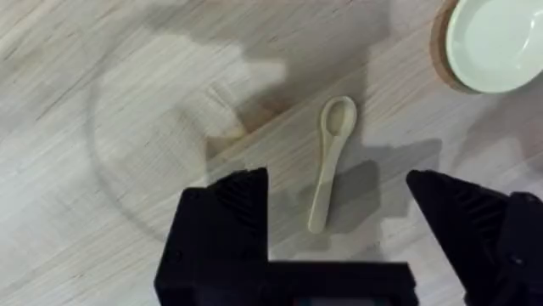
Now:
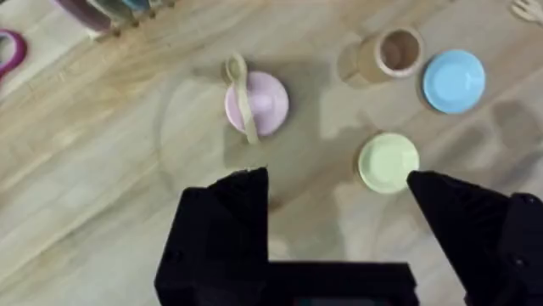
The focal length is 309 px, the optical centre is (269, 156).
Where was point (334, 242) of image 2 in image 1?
[376, 176]
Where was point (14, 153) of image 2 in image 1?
out of view
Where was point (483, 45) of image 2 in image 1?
out of view
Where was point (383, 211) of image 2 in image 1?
[470, 127]
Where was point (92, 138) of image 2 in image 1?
out of view
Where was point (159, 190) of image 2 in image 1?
[61, 60]
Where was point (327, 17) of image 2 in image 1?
out of view
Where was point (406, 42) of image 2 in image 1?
out of view
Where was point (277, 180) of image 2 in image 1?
[287, 56]
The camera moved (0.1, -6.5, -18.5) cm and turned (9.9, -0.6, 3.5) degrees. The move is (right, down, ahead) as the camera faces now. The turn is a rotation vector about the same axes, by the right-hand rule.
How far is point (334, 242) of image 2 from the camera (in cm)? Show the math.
Match in image 1: (376, 176)
Lens distortion: small
Without the rotation = (376, 176) rotated by (-9.9, 0.6, -3.5) degrees = (385, 224)
Disparity in x = 385 - 334 = 51 px
Pixels from centre = 385 - 269 = 116 px
Depth = (focal length · move right - pixels from centre · move ahead) / disparity = (309 · 0.1 - 116 · (-18.5)) / 51 = (30.9 - (-2146)) / 51 = 2176.9 / 51 = 42.7 cm
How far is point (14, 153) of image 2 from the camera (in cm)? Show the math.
Match in image 1: out of view, so can't triangulate
Depth by eye ≈ 39.4 cm
